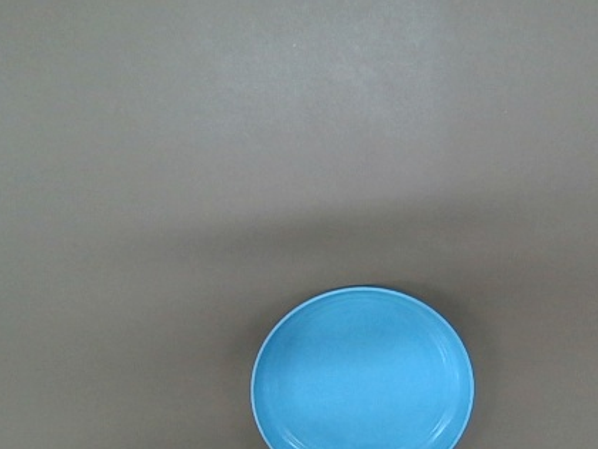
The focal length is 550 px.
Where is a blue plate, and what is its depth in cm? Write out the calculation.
Pixel: (363, 385)
Endpoints: (252, 389), (473, 389)
Span in pixels = 473 - 252 = 221 px
True span ~ 19.6 cm
Distance from the camera = focal length * true span / span in pixels = 550 * 19.6 / 221 = 48.8 cm
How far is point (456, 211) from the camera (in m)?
0.475
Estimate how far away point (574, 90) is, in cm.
45.2
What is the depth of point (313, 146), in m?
0.458
